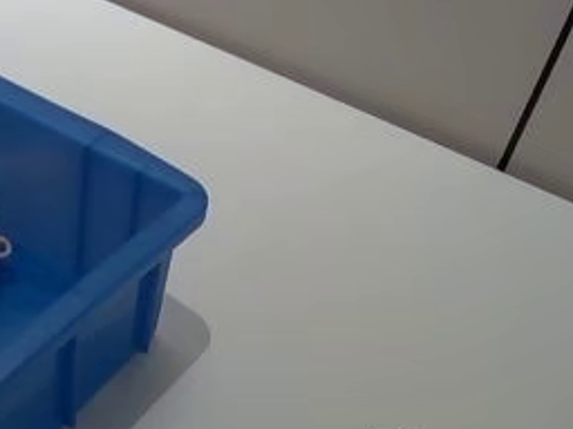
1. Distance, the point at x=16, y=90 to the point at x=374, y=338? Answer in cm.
17.9
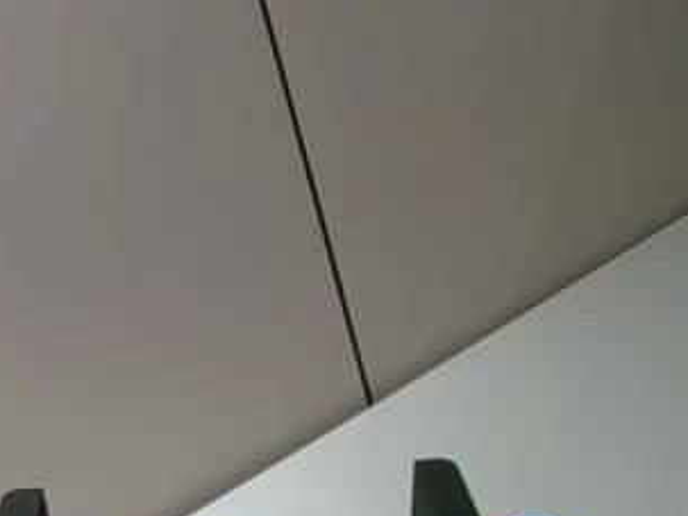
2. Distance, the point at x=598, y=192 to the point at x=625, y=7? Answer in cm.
13.8
